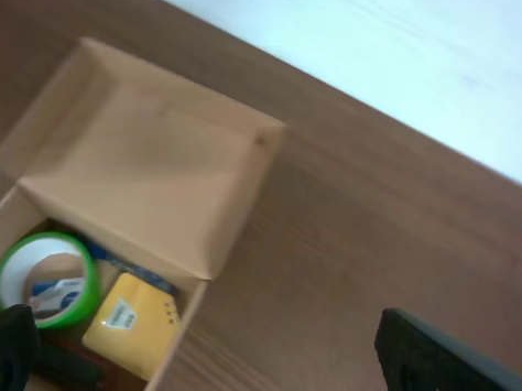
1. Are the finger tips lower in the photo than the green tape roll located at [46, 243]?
Yes
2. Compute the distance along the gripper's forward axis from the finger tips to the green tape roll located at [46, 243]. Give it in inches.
About 9.0 inches
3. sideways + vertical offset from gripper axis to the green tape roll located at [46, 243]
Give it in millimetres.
Left: 162 millimetres and down: 123 millimetres
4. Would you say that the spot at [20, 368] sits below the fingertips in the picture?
Yes
